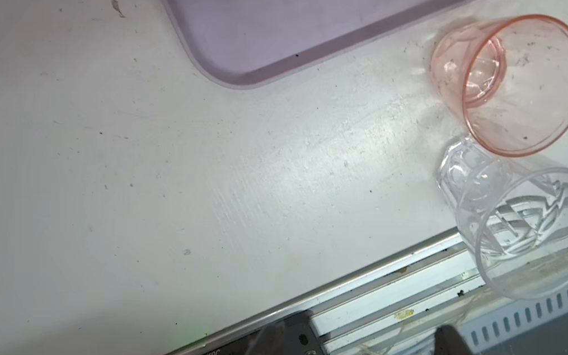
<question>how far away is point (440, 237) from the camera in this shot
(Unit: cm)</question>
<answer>It's 30.4 cm away.</answer>
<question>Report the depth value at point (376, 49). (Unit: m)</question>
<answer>I'd say 0.247 m.</answer>
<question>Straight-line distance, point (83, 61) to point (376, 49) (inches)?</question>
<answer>It's about 7.4 in.</answer>
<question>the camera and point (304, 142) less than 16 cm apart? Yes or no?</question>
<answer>No.</answer>
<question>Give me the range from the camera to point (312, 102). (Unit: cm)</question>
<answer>About 26.3 cm.</answer>
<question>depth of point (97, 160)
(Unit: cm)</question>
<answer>Depth: 28.5 cm.</answer>
